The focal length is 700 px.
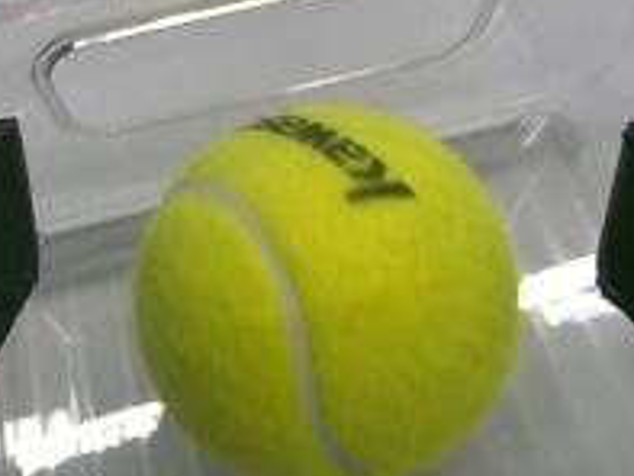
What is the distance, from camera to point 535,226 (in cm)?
17.1

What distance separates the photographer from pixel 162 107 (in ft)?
0.60

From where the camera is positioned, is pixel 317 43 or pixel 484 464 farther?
pixel 317 43

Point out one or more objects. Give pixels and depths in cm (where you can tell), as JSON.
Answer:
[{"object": "yellow-green tennis ball", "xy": [329, 300], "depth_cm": 10.7}, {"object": "clear plastic tray", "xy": [268, 11]}]

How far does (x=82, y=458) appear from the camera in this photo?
150mm

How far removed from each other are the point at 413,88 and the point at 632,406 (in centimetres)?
9.2

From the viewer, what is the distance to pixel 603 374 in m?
0.16

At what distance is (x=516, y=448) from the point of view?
15.2 centimetres

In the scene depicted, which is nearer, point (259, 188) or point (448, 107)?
point (259, 188)

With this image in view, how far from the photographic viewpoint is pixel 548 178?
17.6 cm

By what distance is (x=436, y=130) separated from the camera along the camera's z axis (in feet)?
0.59

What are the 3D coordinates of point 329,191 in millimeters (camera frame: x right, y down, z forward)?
(2, -8, 113)

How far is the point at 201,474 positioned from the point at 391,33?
0.12 m

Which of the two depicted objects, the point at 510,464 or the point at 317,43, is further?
the point at 317,43

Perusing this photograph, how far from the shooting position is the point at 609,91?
0.18m

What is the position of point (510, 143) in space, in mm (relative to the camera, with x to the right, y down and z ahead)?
(49, -24, 180)

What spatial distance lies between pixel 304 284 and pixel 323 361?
1.2 cm
